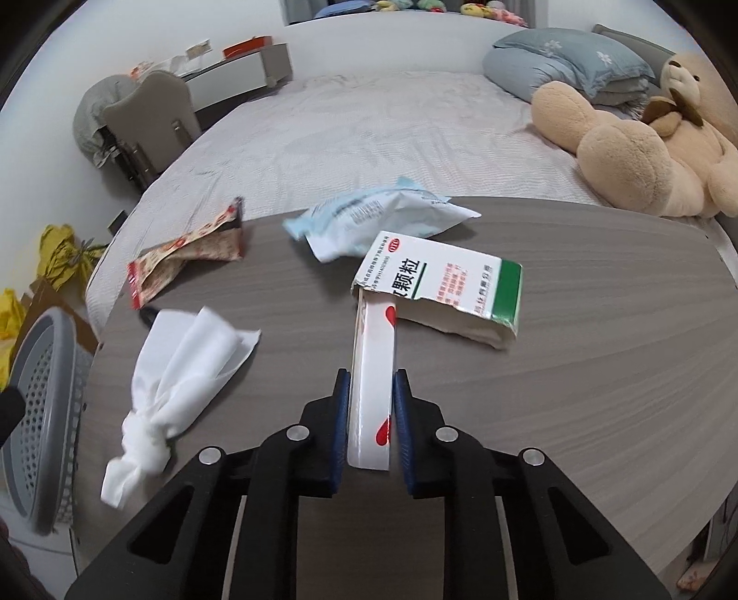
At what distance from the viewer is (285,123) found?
2.124 feet

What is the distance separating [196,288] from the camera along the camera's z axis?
184 mm

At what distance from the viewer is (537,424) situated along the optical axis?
0.11 metres

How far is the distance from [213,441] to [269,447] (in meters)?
0.08

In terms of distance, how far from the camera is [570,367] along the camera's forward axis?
0.12 m

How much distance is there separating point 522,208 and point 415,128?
0.47 metres

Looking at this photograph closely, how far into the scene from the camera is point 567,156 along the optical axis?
0.46 metres

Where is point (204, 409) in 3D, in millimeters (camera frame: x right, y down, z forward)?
(-93, 53, 133)

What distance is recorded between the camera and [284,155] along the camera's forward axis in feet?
1.65

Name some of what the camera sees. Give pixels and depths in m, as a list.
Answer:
- pale blue plastic pouch (369,221): 0.154 m
- torn white-and-green medicine box (443,285): 0.130 m

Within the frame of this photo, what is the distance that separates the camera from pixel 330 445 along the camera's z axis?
2.96 inches

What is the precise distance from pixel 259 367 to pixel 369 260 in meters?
0.08

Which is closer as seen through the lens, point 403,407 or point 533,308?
point 403,407

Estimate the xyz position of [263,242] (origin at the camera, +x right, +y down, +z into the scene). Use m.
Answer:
(-0.082, -0.055, 0.201)

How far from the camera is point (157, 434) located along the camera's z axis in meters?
0.11

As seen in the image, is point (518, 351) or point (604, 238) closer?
point (518, 351)

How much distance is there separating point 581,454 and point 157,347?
237mm

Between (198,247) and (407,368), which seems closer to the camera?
(407,368)
